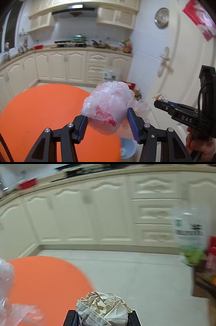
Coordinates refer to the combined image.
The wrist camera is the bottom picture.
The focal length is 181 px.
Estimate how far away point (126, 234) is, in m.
1.561
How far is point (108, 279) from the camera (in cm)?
143.5
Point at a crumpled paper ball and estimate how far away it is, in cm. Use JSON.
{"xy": [103, 319], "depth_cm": 10.4}
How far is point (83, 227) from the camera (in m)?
1.687
